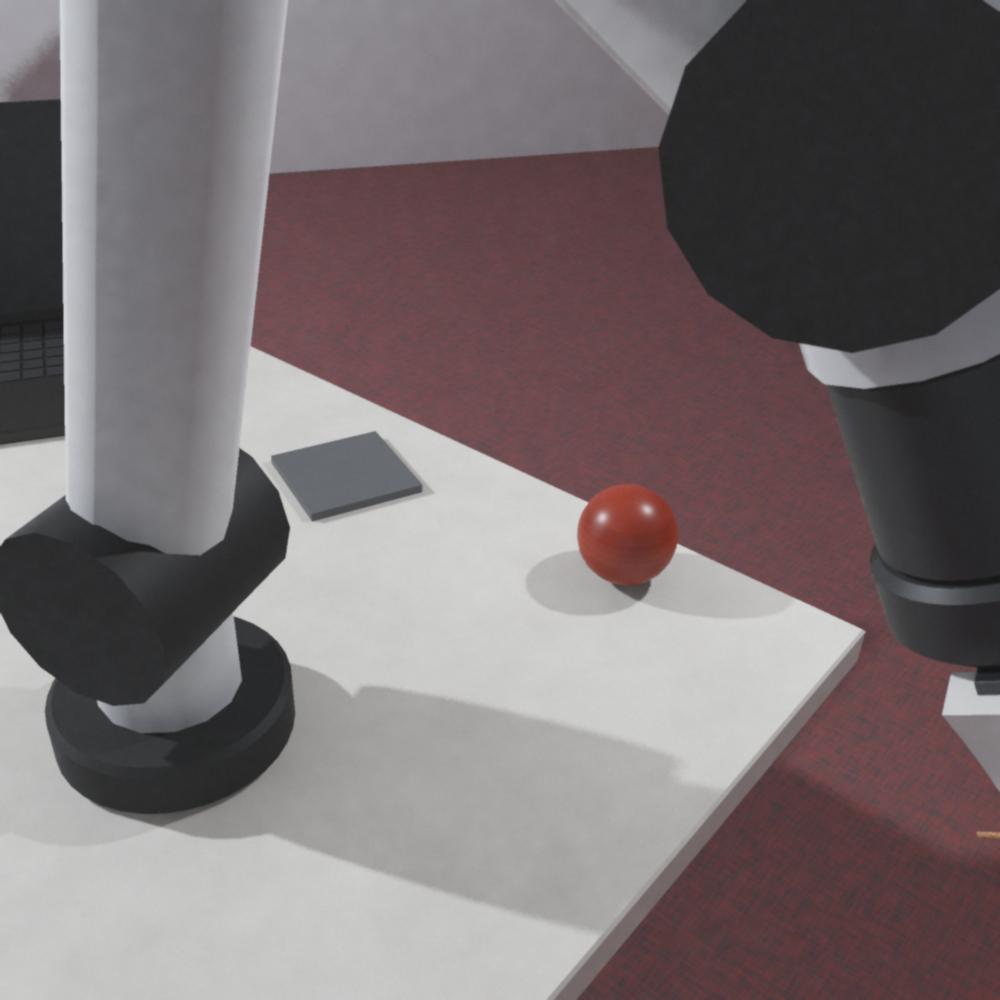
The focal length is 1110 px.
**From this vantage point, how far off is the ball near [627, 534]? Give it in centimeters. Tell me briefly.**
Estimated at 72.5 cm.

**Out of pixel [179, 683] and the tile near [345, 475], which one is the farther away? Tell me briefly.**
The tile near [345, 475] is the more distant one.

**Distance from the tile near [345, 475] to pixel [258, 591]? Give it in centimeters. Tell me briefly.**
Somewhere around 14.3 cm.

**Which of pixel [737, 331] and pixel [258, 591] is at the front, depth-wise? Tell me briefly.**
That would be pixel [258, 591].

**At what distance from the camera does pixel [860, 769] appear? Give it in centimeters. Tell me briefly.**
It's 174.6 cm away.

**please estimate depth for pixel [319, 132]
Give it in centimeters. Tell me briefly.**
403.9 cm or so.

